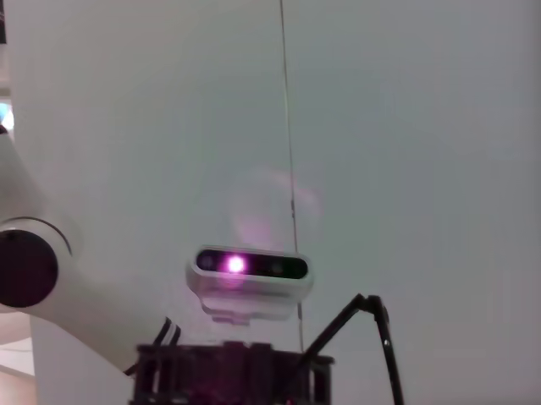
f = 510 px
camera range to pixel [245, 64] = 75.8cm.
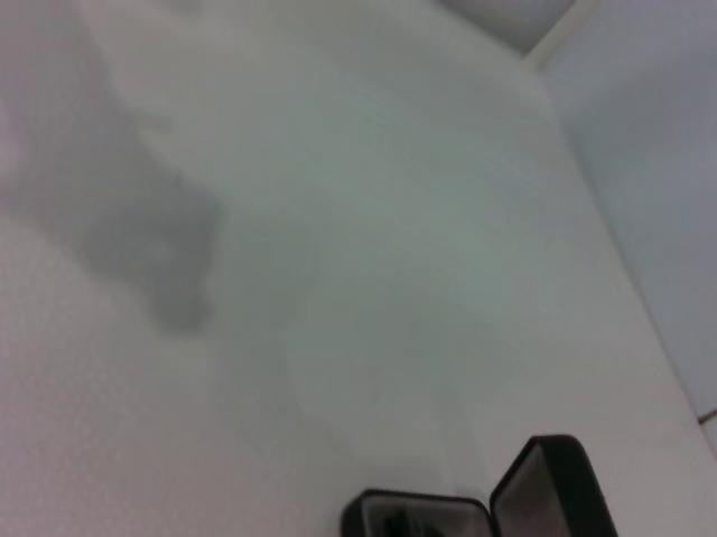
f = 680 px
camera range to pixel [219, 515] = 22.2cm.
